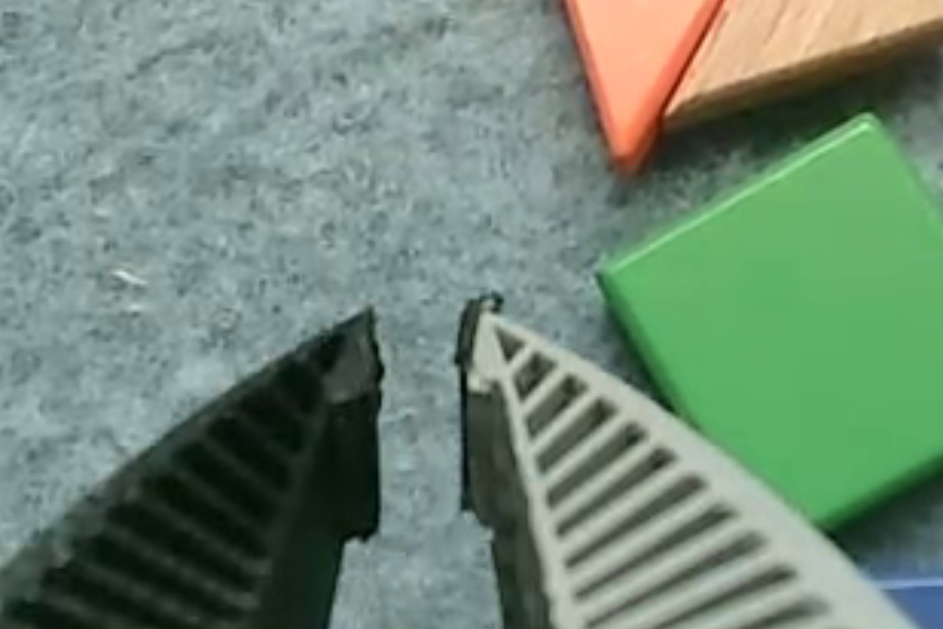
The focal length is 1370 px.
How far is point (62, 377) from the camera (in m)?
0.17
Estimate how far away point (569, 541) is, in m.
0.09
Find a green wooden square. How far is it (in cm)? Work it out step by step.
Pixel: (825, 328)
Edge pixels: (745, 187), (915, 477)
Size in pixels = √((915 − 745)² + (477 − 187)²) = 336 px
Actual size ≈ 3.4 cm
Distance from the camera = focal length × actual size / size in pixels = 1370 × 3.4 / 336 = 13.9 cm
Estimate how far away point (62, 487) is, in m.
0.16
